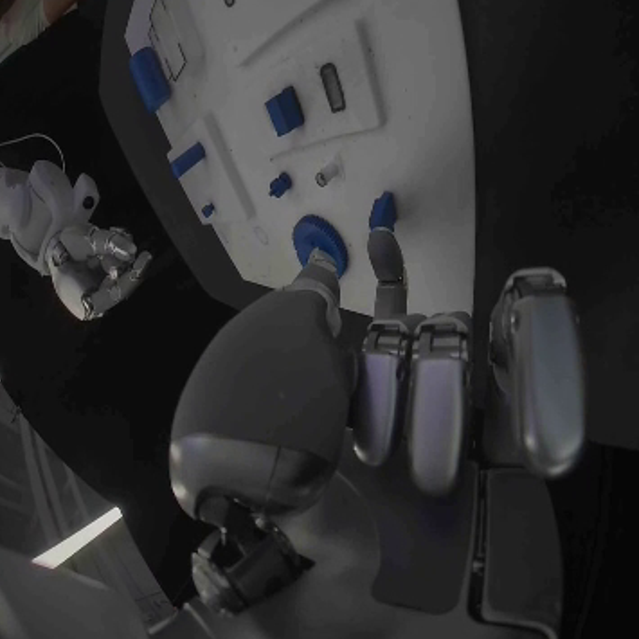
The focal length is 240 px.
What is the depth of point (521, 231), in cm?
13.1
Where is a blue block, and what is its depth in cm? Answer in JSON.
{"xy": [287, 114], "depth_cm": 14.1}
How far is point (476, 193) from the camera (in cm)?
13.5
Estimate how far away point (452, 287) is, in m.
0.184
